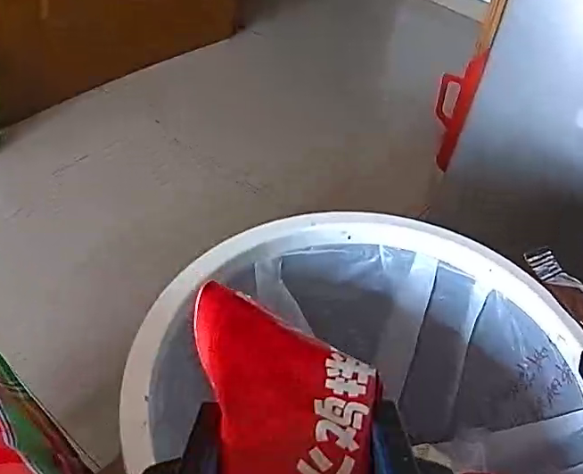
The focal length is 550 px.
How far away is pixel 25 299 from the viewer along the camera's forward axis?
812 millimetres

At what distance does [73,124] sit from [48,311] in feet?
1.737

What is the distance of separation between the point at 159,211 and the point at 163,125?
292 mm

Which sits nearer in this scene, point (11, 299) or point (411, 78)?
point (11, 299)

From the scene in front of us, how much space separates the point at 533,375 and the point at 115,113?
3.731ft

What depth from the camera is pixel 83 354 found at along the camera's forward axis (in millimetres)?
760

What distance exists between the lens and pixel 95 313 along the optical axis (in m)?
0.817

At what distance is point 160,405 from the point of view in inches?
8.81

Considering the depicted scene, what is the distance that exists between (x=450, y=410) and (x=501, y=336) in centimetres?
7.8

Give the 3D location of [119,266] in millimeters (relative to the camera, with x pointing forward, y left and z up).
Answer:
(893, 290, -47)

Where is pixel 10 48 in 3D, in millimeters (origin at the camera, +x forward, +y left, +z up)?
(1025, 603, 415)

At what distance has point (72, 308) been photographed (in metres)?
0.816

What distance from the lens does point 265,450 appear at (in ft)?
0.343

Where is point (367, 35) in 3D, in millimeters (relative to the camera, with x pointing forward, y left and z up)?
(1802, -261, 700)

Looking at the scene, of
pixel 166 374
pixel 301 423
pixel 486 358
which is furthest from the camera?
pixel 486 358

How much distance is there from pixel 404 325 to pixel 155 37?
123.5 centimetres

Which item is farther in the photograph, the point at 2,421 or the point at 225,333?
the point at 2,421

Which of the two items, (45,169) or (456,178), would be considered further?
(45,169)

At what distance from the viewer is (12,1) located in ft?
3.162

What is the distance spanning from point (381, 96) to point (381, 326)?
1.224m

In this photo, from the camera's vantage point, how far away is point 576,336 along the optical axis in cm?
26.7

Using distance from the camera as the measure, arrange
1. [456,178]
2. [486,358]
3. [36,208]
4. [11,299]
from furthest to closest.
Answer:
[36,208] > [11,299] > [456,178] > [486,358]

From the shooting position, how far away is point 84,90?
4.110ft
